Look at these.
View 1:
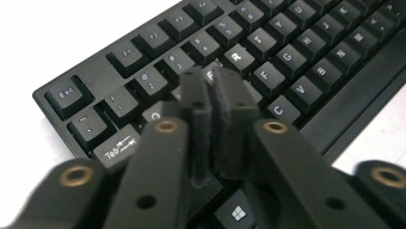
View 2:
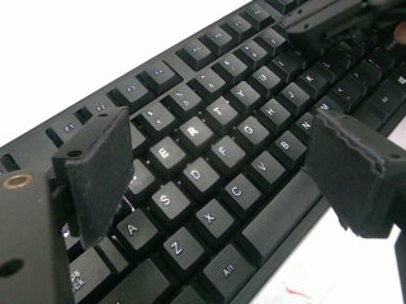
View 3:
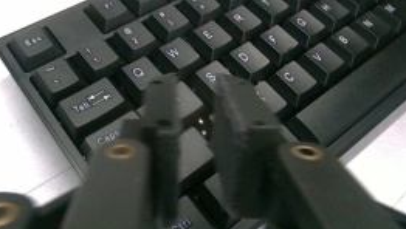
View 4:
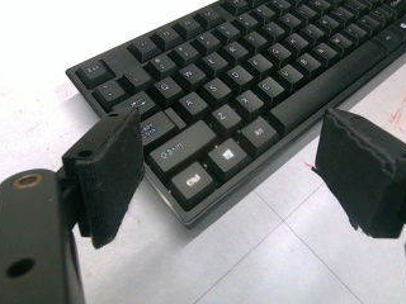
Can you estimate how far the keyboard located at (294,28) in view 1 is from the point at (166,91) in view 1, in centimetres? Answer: Approximately 8.6 centimetres.
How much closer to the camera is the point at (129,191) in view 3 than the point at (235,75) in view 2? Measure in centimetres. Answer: 9.6 centimetres.
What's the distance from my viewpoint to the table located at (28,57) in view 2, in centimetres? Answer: Approximately 17.3 centimetres.
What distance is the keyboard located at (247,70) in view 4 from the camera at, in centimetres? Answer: Approximately 18.4 centimetres.
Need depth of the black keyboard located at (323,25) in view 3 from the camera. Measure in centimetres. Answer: Approximately 16.5 centimetres.
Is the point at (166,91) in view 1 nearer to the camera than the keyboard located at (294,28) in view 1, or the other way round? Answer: The point at (166,91) in view 1.
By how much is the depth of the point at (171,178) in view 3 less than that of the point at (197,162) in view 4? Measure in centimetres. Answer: 6.4 centimetres.
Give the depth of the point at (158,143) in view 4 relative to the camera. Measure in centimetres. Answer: Approximately 15.2 centimetres.
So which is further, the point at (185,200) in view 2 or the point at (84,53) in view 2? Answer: The point at (84,53) in view 2.
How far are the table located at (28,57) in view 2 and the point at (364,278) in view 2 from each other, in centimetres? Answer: Approximately 23.2 centimetres.
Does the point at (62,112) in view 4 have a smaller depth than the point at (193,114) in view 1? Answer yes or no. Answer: No.
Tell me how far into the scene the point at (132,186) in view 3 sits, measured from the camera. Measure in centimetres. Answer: Approximately 6.4 centimetres.
